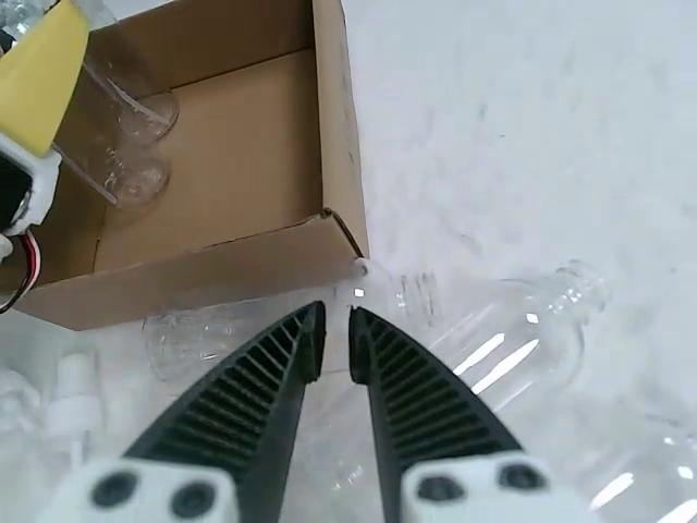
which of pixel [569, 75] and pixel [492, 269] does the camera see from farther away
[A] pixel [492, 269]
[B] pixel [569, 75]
[B] pixel [569, 75]
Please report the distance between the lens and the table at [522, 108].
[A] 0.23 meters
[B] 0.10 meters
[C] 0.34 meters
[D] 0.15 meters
[A] 0.23 meters
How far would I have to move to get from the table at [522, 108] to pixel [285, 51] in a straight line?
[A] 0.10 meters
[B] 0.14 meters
[B] 0.14 meters
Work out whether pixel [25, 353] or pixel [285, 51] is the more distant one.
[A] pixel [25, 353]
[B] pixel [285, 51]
[B] pixel [285, 51]
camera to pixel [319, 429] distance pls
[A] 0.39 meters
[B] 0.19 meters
[B] 0.19 meters
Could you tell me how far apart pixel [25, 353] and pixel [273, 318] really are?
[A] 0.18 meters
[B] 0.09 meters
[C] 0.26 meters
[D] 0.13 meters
[D] 0.13 meters
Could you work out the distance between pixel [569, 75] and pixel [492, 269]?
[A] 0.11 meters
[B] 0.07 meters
[A] 0.11 meters
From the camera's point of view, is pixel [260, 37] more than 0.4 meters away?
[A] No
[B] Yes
[A] No
